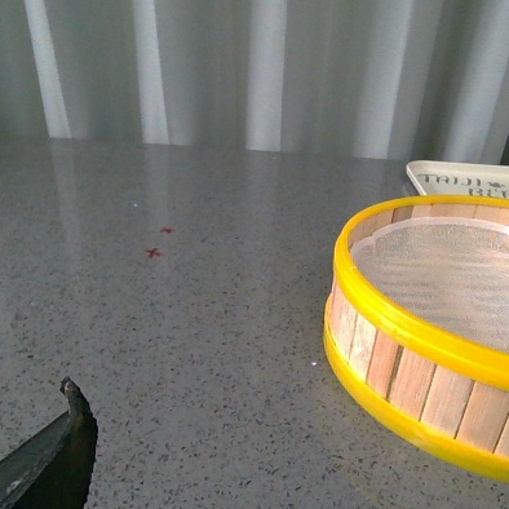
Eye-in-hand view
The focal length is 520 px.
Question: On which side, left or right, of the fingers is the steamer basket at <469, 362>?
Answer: right

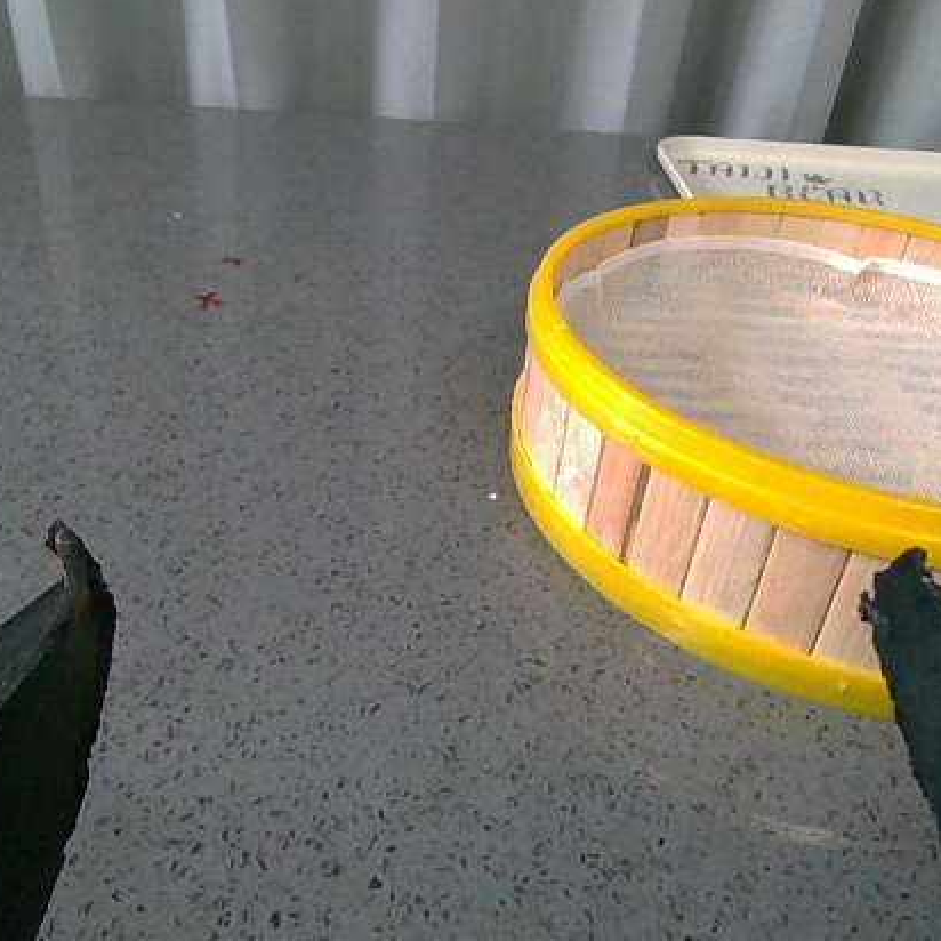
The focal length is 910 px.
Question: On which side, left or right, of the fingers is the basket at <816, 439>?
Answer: right

